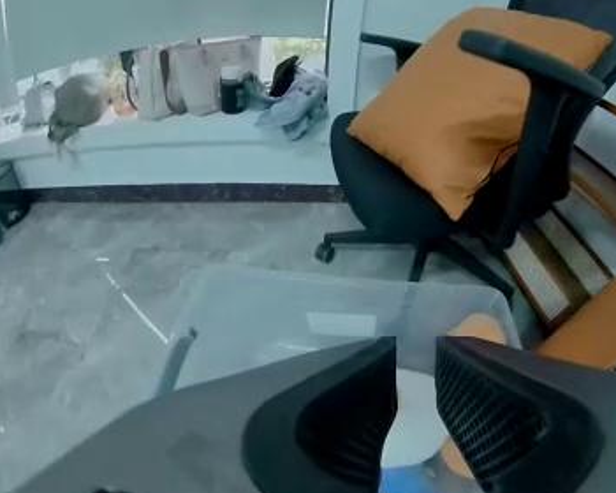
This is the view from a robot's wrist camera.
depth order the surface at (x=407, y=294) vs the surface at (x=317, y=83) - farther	The surface at (x=317, y=83).
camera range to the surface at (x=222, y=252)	102 cm.
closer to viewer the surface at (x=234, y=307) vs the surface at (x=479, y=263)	The surface at (x=234, y=307).
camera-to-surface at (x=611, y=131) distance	47 cm.
